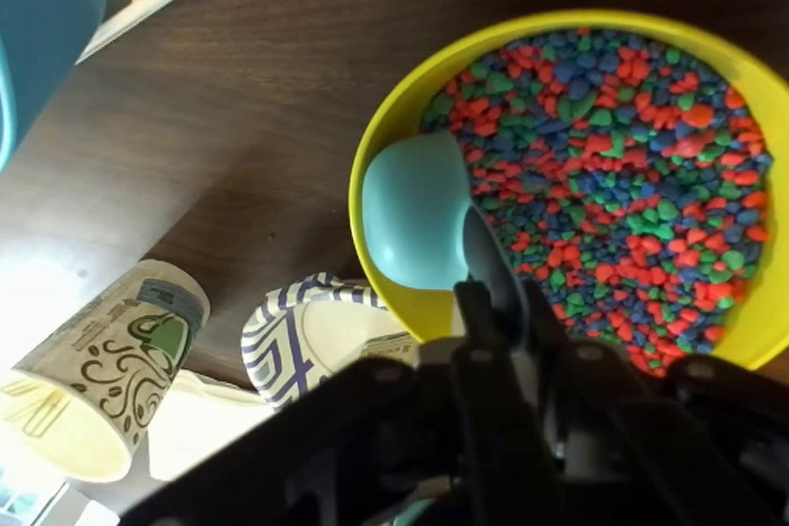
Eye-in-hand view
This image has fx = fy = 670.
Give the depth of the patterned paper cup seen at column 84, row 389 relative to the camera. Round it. Close to 35 cm.
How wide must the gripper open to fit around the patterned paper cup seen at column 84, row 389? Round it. roughly 7 cm
